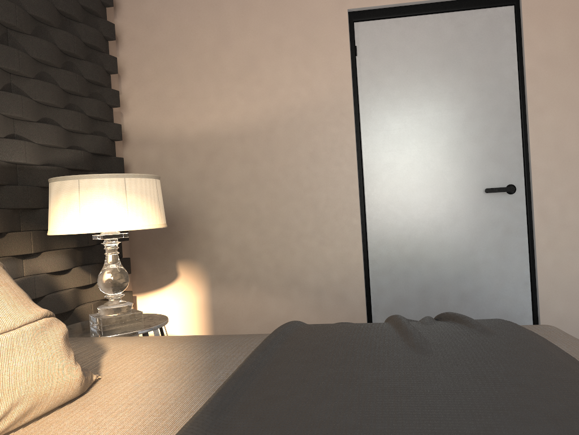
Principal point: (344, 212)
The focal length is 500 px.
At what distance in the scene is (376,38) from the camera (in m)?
3.00

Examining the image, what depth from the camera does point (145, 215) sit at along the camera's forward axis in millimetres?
2029

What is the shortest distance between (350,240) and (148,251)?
4.21ft

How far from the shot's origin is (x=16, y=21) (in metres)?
2.18

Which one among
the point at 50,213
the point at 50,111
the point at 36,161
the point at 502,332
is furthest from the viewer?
the point at 50,111

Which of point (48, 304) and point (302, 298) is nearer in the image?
point (48, 304)

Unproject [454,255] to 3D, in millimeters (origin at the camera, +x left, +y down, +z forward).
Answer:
(-659, 257, 2964)

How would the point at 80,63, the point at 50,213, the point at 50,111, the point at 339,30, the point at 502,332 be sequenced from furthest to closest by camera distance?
the point at 339,30
the point at 80,63
the point at 50,111
the point at 50,213
the point at 502,332

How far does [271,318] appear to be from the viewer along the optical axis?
10.0 feet

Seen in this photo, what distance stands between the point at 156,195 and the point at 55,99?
81cm

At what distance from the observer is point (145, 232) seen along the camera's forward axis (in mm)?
3138

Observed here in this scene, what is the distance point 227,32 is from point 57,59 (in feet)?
3.22

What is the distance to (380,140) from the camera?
118 inches

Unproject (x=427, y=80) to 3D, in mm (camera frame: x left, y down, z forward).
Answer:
(-495, -785, 2965)

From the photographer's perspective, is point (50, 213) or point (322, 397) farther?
point (50, 213)

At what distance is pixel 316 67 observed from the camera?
2.99 metres

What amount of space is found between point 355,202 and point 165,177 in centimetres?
121

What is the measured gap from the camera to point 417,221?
9.80 feet

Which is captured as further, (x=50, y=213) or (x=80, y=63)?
(x=80, y=63)

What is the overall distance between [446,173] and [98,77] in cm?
205

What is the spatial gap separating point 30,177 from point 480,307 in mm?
2443

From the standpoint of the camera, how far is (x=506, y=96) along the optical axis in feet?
9.56

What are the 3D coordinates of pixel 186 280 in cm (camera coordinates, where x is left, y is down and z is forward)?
(99, 42, 311)
